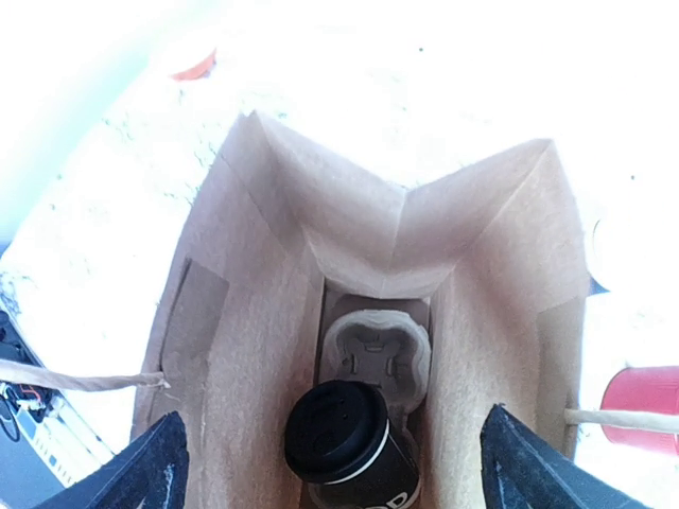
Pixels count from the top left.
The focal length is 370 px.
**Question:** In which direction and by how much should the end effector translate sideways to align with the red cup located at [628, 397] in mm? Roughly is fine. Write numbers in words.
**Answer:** Right: three hundred forty-four millimetres

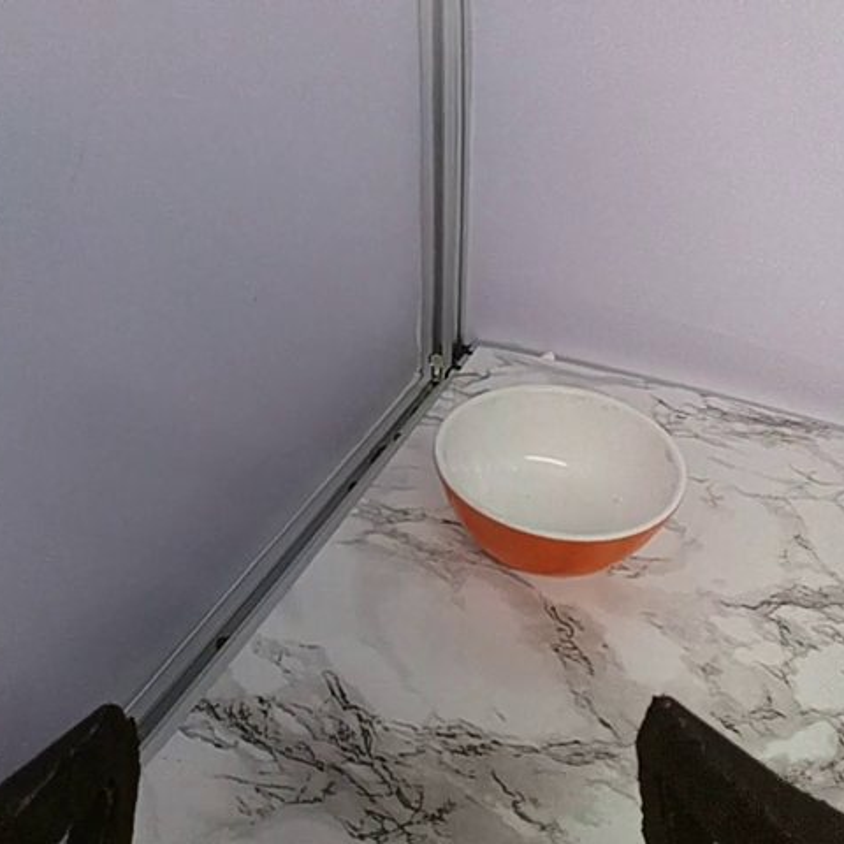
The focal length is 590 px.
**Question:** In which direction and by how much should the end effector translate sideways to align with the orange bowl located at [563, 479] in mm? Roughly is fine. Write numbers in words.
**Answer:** Right: ninety-four millimetres

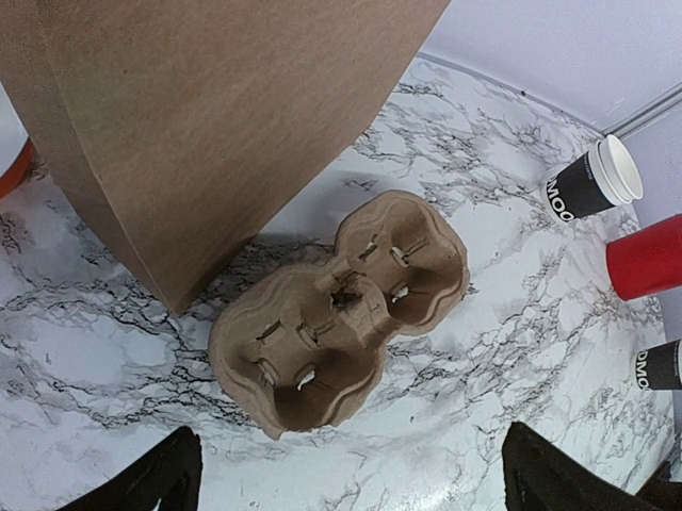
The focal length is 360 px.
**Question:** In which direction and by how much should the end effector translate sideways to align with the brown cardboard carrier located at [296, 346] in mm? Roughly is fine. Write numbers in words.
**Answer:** Left: thirty-nine millimetres

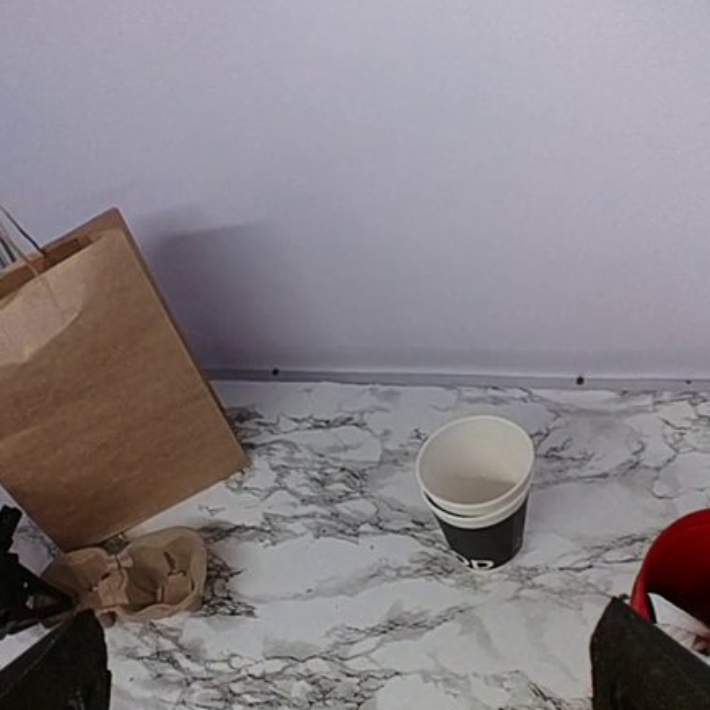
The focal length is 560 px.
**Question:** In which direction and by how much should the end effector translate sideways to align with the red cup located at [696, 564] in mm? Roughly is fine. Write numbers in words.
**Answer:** Right: two hundred thirty-eight millimetres

